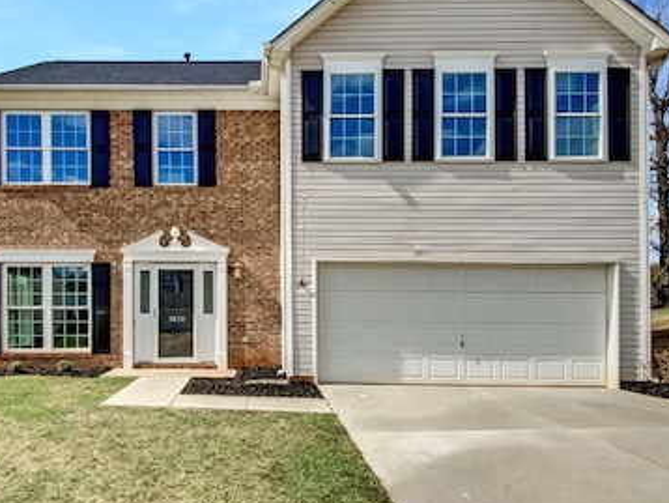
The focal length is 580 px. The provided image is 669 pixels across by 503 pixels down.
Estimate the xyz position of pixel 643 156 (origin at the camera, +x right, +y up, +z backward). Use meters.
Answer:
(5.29, 1.70, -11.05)

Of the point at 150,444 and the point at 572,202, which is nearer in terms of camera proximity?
the point at 150,444

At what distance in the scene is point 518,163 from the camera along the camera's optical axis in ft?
35.4

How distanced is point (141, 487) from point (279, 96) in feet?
27.7

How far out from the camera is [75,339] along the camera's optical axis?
11093 mm

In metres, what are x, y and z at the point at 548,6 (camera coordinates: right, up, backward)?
(3.70, 4.36, -10.82)

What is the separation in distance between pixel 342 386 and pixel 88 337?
514cm

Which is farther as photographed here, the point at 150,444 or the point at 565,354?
the point at 565,354

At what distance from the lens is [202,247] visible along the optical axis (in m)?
11.3

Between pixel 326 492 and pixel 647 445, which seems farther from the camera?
pixel 647 445

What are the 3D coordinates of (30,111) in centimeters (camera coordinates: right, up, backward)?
(-616, 285, -1083)

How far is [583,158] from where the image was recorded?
10.9 meters

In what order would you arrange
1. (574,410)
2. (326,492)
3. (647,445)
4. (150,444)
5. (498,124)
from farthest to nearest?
(498,124), (574,410), (647,445), (150,444), (326,492)

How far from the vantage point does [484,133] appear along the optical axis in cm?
1075

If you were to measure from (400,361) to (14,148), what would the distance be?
860cm

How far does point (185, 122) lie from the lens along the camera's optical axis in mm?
11400

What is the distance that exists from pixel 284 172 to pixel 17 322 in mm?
6244

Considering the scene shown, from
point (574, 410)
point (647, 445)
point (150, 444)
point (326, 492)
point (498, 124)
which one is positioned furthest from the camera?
point (498, 124)

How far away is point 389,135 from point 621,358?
559cm

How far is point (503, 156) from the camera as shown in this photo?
10747mm

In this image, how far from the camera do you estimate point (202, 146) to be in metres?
11.4

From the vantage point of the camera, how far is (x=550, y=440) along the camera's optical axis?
23.9 ft

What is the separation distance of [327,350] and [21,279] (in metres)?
6.32
